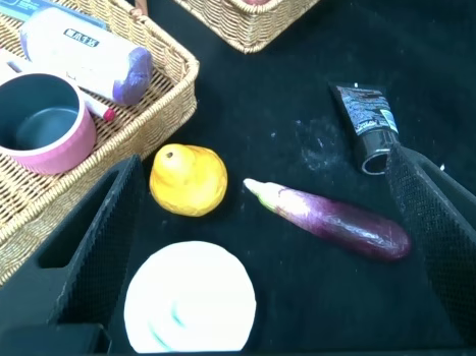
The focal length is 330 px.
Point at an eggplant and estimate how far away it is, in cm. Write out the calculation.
Location: (340, 223)
Edge pixels: (246, 186), (409, 250)
Apparent size = sqrt((409 - 246)**2 + (250 - 186)**2) = 175 px
True size ~ 16.8 cm
Distance from the camera = focal length * true size / apparent size = 330 * 16.8 / 175 = 31.7 cm
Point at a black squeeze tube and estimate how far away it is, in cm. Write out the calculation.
Location: (365, 112)
Edge pixels: (348, 131), (393, 117)
Apparent size = sqrt((393 - 348)**2 + (131 - 117)**2) = 47 px
True size ~ 5.2 cm
Distance from the camera = focal length * true size / apparent size = 330 * 5.2 / 47 = 36.5 cm
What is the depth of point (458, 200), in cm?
9.2
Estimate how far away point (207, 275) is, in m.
0.285
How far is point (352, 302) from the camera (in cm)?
31.6
